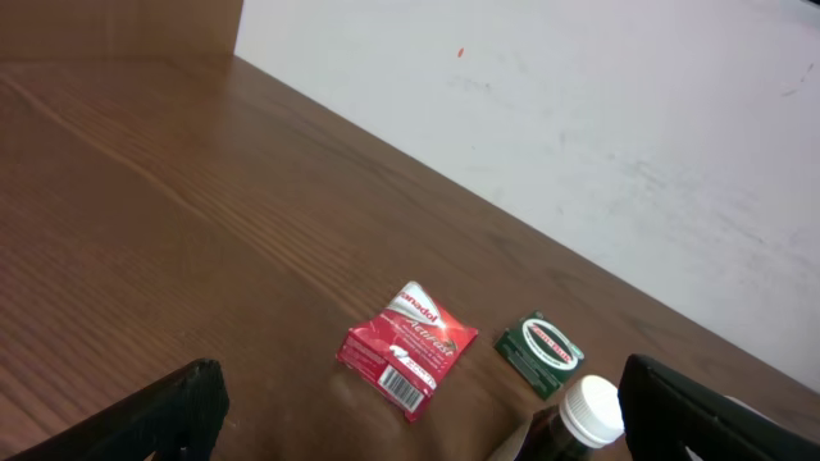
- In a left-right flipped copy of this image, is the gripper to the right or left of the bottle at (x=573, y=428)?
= right
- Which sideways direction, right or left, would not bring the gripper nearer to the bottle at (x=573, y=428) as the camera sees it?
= left
